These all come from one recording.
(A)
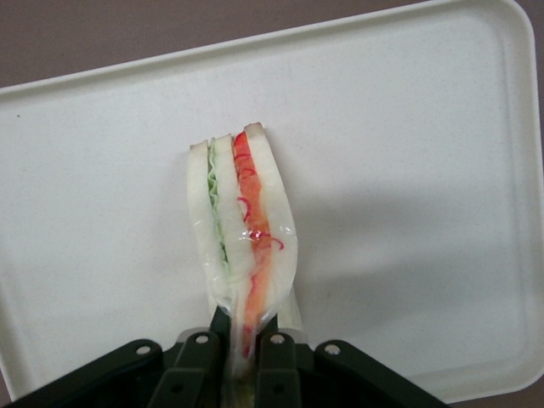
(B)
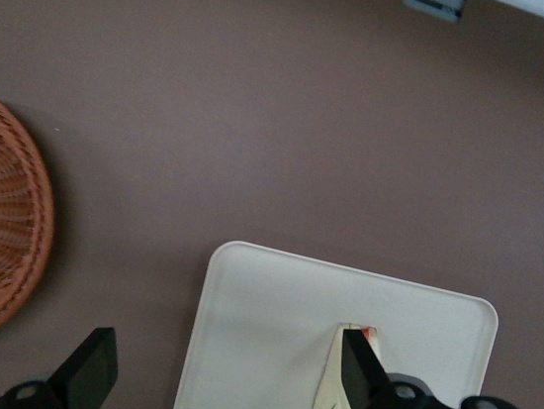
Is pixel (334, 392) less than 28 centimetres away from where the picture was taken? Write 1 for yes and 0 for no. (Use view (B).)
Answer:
0
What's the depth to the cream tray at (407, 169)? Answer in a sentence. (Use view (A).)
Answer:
Its depth is about 21.6 centimetres.
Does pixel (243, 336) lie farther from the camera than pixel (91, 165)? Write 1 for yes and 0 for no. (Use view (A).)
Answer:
0
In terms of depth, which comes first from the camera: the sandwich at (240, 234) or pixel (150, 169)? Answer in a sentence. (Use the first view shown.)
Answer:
The sandwich at (240, 234) is the nearer one.
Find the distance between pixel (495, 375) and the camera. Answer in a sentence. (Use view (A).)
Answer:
The depth is 23.7 centimetres.
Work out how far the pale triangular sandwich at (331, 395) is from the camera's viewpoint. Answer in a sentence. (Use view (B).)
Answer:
The pale triangular sandwich at (331, 395) sits about 47.0 centimetres away.
